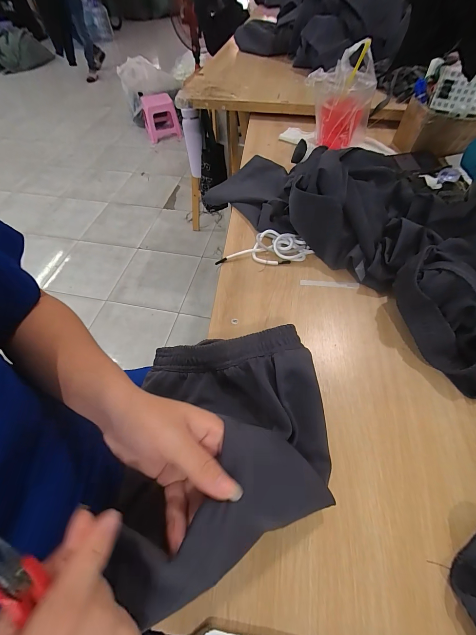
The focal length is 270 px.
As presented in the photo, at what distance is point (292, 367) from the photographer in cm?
31.4

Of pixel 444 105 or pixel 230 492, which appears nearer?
pixel 230 492

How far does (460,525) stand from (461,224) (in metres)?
0.433

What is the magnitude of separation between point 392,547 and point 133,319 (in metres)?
1.336

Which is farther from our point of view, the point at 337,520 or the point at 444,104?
the point at 444,104

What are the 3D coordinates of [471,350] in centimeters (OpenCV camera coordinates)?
(30.6, 4.4, 35.9)

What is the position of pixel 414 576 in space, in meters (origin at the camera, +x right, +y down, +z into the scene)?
(0.168, 0.247, 0.260)

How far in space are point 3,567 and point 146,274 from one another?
1524mm

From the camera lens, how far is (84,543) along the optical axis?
0.157 metres

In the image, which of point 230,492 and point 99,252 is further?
point 99,252

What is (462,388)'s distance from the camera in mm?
356

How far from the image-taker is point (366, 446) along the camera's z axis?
0.327m

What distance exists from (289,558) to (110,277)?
5.185ft

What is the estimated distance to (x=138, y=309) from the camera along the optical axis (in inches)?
55.69

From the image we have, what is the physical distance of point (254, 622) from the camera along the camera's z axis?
0.816ft

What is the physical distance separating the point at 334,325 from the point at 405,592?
297 millimetres

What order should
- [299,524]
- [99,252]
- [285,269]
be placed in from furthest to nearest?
[99,252] → [285,269] → [299,524]

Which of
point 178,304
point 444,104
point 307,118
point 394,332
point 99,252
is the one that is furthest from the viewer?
point 99,252

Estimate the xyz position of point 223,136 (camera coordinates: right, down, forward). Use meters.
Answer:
(-0.058, -0.730, 1.104)

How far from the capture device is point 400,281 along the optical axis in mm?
390

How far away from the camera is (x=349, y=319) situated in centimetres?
42.9

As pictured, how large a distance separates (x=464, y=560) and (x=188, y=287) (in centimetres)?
139.0

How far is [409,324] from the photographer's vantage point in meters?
0.379
